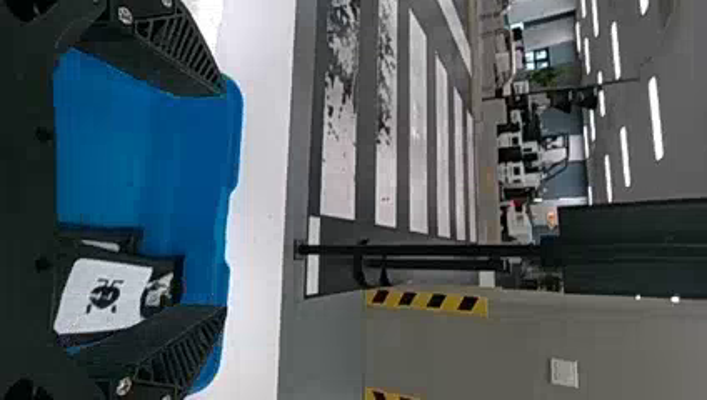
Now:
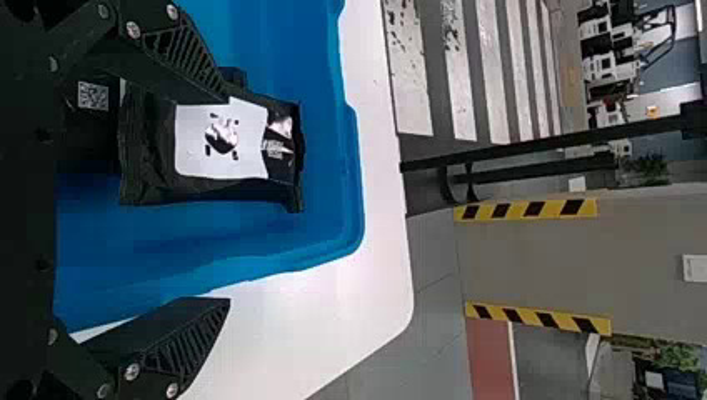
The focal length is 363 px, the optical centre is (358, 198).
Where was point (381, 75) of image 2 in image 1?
[276, 211]
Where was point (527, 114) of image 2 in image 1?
[446, 207]
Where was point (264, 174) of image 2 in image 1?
[137, 321]
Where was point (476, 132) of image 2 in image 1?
[396, 219]
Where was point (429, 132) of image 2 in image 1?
[351, 216]
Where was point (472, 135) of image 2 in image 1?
[392, 222]
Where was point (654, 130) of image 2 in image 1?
[521, 254]
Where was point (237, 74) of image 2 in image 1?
[134, 235]
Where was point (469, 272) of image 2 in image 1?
[372, 356]
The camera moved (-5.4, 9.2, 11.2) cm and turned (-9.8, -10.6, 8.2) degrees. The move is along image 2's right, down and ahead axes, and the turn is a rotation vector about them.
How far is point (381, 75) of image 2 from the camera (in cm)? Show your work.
In image 1: (276, 211)
Lens distortion: small
Without the rotation = (276, 211) rotated by (9.8, 10.6, -8.2) degrees = (342, 156)
Parallax in y = 156 − 75 = 81 px
Pixels from centre = 156 − 198 = -42 px
Depth = (focal length × move down − pixels from centre × move ahead) ÷ parallax = (363 × 9.2 − (-42) × 11.2) ÷ 81 = (3339.6 − (-470.4)) ÷ 81 = 3810 ÷ 81 = 47.0 cm
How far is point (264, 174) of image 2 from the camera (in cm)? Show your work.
In image 1: (137, 321)
Lens distortion: small
Without the rotation = (137, 321) rotated by (9.8, 10.6, -8.2) degrees = (241, 270)
Parallax in y = 270 − 174 = 96 px
Pixels from centre = 270 − 198 = 72 px
Depth = (focal length × move down − pixels from centre × move ahead) ÷ parallax = (363 × 9.2 − 72 × 11.2) ÷ 96 = (3339.6 − 806.4) ÷ 96 = 2533.2 ÷ 96 = 26.4 cm
